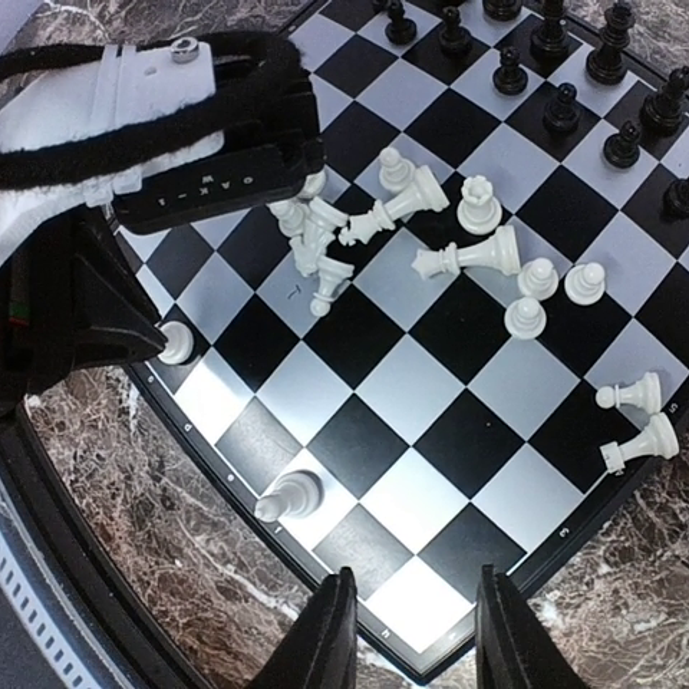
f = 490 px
Input: Give me the depth of the white chessman at <655, 441>. Measure in cm. Number only.
Output: 16.2
Input: by how far is the black chessmen at <607, 71> above or below the gripper axis in the wrist cam image
Measure in cm.
Output: up: 11.8
Input: Looking at the image, how far left or right of the fingertips is the white chessmen at <480, 211>? Measure in cm.
Output: right: 2.4
Input: how far the board at <448, 434> from gripper fingers
Measure in cm. Number only.
Output: 9.6
Input: Quick one: lateral offset from the jaws to the white chessman at <655, 441>? Measure in cm.
Output: right: 8.7
Input: In gripper-forward terms, how far away is the black chessmen at <607, 71> from the tips? Measure in cm. Number only.
Output: 15.9
Input: Sideways move to line up with the black chessmen at <607, 71>, please. Measure in cm.
Output: right: 8.6
